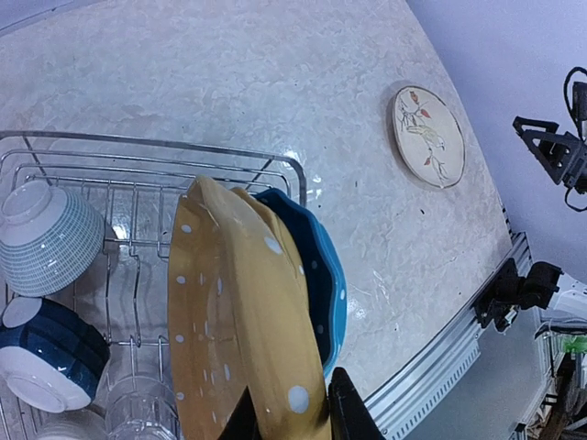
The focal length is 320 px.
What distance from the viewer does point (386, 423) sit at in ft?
1.453

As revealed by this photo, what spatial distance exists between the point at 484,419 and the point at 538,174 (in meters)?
0.588

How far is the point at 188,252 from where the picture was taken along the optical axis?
19.0cm

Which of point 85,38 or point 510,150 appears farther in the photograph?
point 510,150

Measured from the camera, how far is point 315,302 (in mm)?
215

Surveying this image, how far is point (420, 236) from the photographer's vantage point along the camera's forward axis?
0.522m

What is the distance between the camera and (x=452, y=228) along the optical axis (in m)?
0.564

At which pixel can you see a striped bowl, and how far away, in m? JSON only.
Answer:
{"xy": [46, 238], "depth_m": 0.195}

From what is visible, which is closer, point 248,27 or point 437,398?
point 248,27

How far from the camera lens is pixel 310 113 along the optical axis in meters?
0.456

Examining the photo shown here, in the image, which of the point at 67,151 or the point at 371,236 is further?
the point at 371,236

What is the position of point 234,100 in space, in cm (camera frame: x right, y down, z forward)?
(-8.0, -16.0, 40.7)

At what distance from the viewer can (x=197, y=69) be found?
390 millimetres

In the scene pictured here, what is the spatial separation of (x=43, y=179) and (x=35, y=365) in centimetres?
22.0

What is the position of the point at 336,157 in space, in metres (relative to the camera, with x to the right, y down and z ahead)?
(0.061, -0.093, 0.465)

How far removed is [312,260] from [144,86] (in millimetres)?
312

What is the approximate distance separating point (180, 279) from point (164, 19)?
0.385m

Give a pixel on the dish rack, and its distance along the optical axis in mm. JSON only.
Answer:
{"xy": [183, 147], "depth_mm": 372}

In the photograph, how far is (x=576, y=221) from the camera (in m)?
0.563
